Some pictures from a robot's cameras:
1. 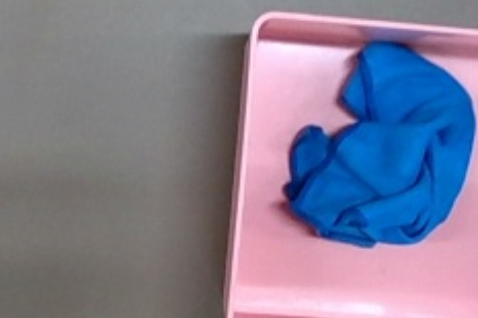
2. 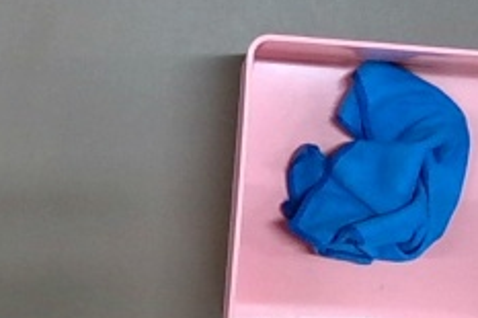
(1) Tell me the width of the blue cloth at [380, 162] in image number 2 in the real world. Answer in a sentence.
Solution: From the image, the width of the blue cloth at [380, 162] in image number 2 is estimated at 9.8cm.
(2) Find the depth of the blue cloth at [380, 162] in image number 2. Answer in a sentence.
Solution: The estimated depth of the blue cloth at [380, 162] in image number 2 from the camera is 59.2cm.
